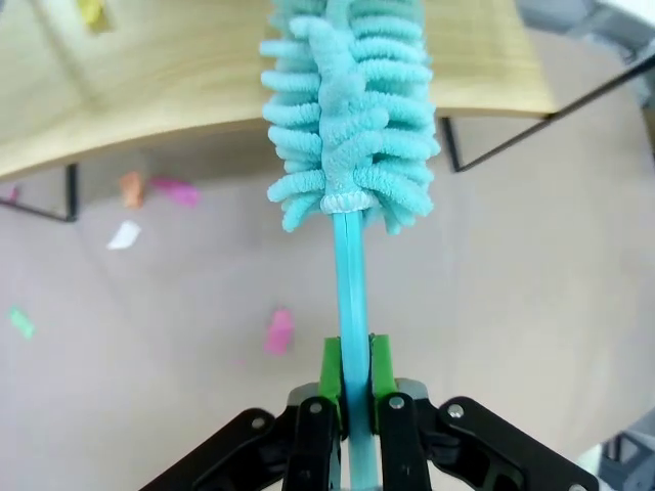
Can you tell me which is farther away, the teal fluffy duster @ 350,114 or the spot at 195,338?
the spot at 195,338
Can you estimate how far the teal fluffy duster @ 350,114 is from the spot at 68,254?
approximately 13.1 inches
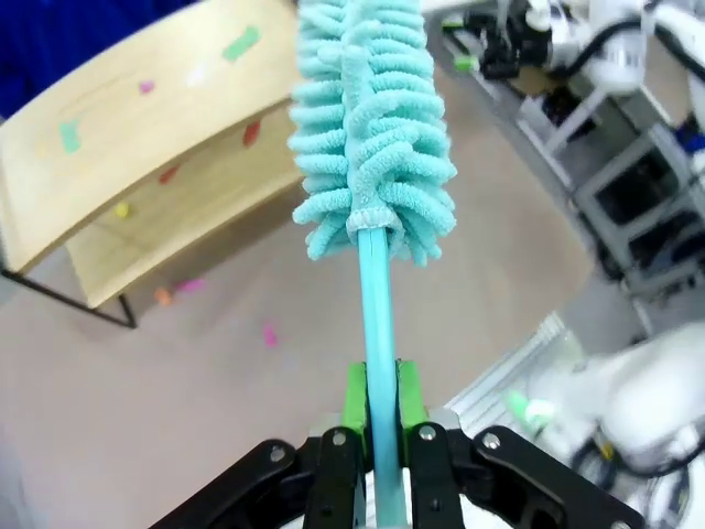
Can you tell me which is farther away, the fluffy teal duster @ 370,121 or the spot at 665,185?
the spot at 665,185
Can you estimate how far the fluffy teal duster @ 370,121 is from the spot at 665,185?
approximately 101.3 inches
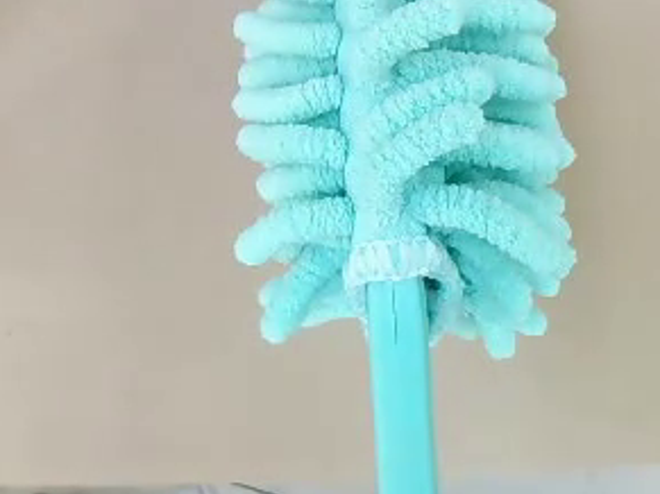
Can you tell me which is farther away, the turquoise fluffy duster @ 402,82 or the spot at 248,205?
the spot at 248,205
Can you estimate how far the spot at 107,177 is from the turquoise fluffy duster @ 402,82?
approximately 14.7 inches
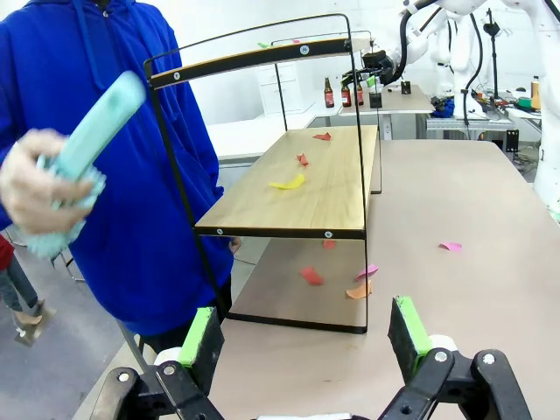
Can you tell me which is farther away, the spot at 434,155 or the shelf @ 324,201?
the spot at 434,155
Can you estimate how far the shelf @ 324,201 is from the spot at 278,348?
approximately 7.8 inches
